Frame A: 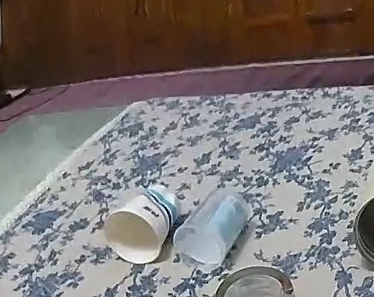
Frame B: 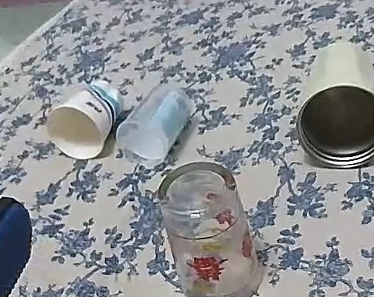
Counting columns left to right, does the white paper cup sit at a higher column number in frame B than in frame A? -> no
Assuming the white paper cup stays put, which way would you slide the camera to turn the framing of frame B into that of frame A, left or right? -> left
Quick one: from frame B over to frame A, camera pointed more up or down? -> up
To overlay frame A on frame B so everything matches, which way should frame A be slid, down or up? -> up
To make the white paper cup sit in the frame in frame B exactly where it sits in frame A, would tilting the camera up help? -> yes
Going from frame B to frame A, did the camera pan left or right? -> left
